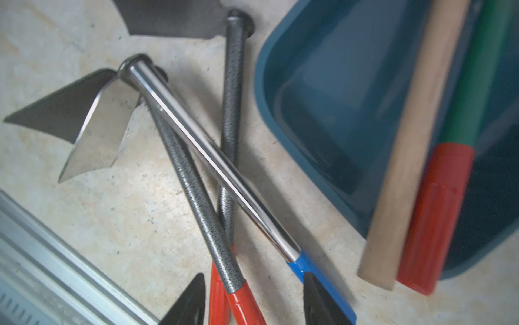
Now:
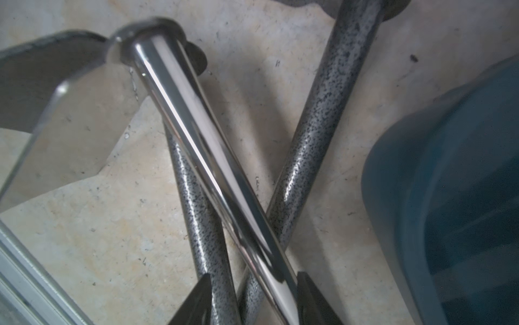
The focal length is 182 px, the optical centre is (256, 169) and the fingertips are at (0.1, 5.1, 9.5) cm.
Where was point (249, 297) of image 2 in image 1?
[223, 207]
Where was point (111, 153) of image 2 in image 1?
[119, 149]
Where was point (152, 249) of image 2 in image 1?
[156, 209]
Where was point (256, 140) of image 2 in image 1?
[207, 114]
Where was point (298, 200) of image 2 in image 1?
[233, 142]
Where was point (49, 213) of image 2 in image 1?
[80, 205]
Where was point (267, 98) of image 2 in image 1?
[207, 89]
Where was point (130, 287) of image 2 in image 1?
[145, 245]
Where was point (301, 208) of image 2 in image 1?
[237, 146]
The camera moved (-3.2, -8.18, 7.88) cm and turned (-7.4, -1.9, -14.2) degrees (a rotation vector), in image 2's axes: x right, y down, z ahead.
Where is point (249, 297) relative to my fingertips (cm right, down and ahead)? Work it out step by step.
Same point in image 1: (223, 207)
Lens distortion: small
Without the rotation = (223, 207) rotated by (7.4, 1.9, 14.2) degrees = (224, 175)
Shift in y = 175 − 297 = -122 px
Pixels from centre = 175 − 169 = 6 px
Depth = (focal length × move down − pixels from centre × move ahead) / shift = (182 × (-8.18) − 6 × 7.88) / (-122) = (-1488.76 − 47.28) / (-122) = -1536.04 / (-122) = 12.6 cm
Right of the camera ≈ -0.5 cm
Down from the camera ≈ 8.2 cm
From the fingertips = (right, down, depth) − fingertips = (-0.5, 8.2, 12.6) − (0.1, 5.1, 9.5) = (-0.6, 3.1, 3.1) cm
Between the fingers? no
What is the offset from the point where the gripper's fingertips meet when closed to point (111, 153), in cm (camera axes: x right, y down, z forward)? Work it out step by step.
Same point in image 1: (119, 149)
Lens distortion: small
Without the rotation = (119, 149) rotated by (7.4, 1.9, 14.2) degrees = (136, 93)
Shift in y = 93 − 153 = -60 px
Pixels from centre = 93 − 169 = -76 px
Depth = (focal length × move down − pixels from centre × move ahead) / shift = (182 × (-8.18) − (-76) × 7.88) / (-60) = (-1488.76 − (-598.88)) / (-60) = -889.88 / (-60) = 14.8 cm
Right of the camera = (x − centre x) × depth / focal length = (111 − 256) × 14.8 / 182 = -11.8 cm
Down from the camera = (y − centre y) × depth / focal length = (153 − 169) × 14.8 / 182 = -1.3 cm
From the fingertips = (right, down, depth) − fingertips = (-11.8, -1.3, 14.8) − (0.1, 5.1, 9.5) = (-11.9, -6.4, 5.3) cm
Between the fingers? no
